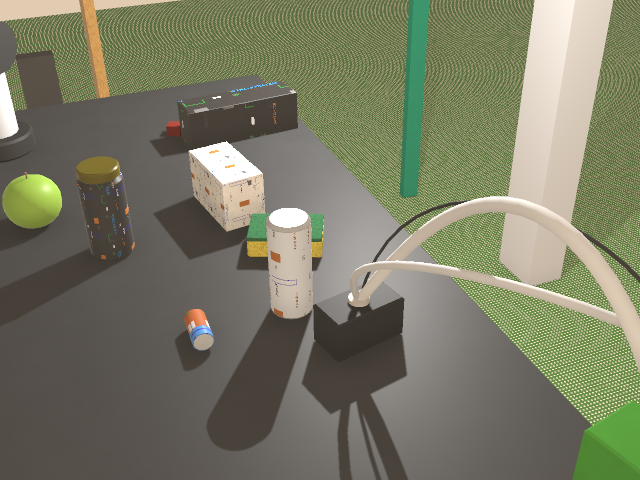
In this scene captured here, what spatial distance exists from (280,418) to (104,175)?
1.339 feet

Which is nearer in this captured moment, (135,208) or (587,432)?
(587,432)

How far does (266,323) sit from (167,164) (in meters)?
0.480

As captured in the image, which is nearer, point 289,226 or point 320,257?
point 289,226

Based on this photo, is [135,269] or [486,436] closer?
[486,436]

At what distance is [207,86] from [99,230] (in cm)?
66.8

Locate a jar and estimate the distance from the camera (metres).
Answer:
[105, 207], 1.013 metres

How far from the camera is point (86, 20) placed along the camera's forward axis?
9.839 feet

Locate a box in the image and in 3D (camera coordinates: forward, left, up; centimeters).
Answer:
(227, 185), at (108.6, 13.2, 7.8)

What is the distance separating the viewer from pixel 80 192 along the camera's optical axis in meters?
1.009

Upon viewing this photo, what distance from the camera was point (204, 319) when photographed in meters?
0.913

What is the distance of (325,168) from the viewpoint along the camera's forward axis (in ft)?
4.235

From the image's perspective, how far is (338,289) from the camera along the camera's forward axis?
0.999 meters

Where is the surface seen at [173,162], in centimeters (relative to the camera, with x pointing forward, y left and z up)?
(131.8, 25.3, 13.4)

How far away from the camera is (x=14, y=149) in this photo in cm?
132.4

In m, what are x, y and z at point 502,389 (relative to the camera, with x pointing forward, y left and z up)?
(0.838, -0.201, -0.164)

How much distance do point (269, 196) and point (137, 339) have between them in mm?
376

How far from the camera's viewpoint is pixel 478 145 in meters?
3.417

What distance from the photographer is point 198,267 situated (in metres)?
1.046
